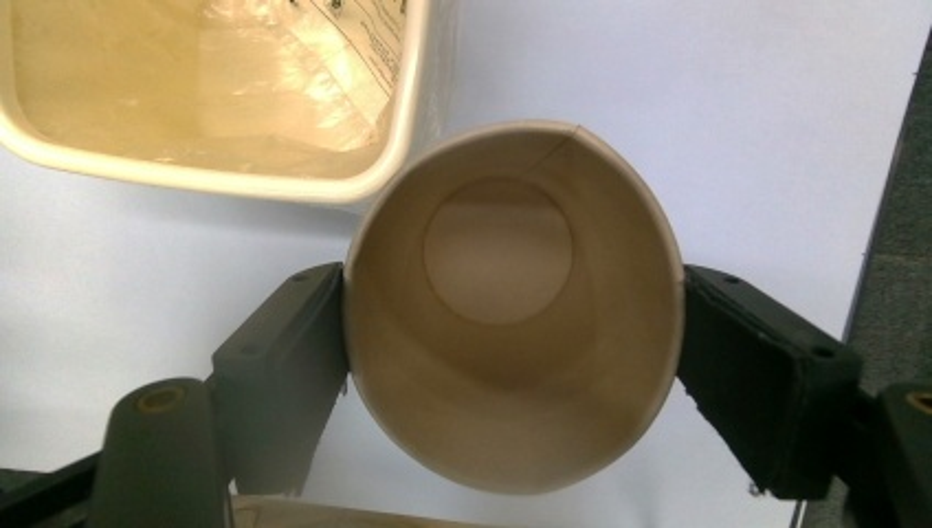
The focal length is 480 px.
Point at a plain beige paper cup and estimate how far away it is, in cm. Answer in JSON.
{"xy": [511, 300], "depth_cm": 16.5}
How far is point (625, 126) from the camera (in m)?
0.314
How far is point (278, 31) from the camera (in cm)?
29.3
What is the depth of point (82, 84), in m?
0.205
